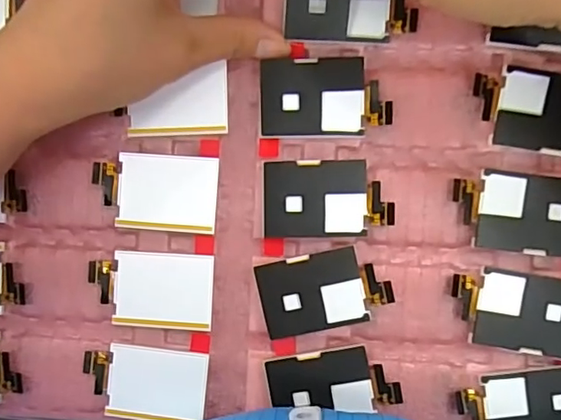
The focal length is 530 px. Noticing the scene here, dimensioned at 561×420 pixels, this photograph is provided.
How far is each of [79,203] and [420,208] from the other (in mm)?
160

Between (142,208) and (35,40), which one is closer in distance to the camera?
(35,40)

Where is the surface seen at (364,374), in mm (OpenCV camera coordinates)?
(37, 74, 245)

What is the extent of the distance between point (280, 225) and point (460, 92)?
0.329 feet

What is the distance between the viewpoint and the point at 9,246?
24.9cm

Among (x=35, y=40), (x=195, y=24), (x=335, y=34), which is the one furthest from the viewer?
(x=335, y=34)

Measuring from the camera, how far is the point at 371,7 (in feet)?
0.80

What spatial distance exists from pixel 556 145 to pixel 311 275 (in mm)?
120

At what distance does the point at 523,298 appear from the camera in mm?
247

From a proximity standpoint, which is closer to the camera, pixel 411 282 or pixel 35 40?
pixel 35 40

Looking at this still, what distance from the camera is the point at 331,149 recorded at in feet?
0.82

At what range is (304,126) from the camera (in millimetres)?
244

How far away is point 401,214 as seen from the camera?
25.0cm

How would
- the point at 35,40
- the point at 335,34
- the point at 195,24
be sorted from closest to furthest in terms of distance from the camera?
1. the point at 35,40
2. the point at 195,24
3. the point at 335,34

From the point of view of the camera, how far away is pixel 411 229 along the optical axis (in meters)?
0.25

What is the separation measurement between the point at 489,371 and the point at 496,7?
0.519 ft

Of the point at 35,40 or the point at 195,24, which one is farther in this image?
the point at 195,24

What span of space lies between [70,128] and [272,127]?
9.8 centimetres

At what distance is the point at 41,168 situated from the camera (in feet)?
0.82

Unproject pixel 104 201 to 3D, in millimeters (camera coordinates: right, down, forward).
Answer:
(-84, -4, 247)

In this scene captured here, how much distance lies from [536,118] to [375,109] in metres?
0.07

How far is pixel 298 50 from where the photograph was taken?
247mm

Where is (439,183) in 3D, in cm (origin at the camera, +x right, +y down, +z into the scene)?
(7.1, -1.2, 25.0)
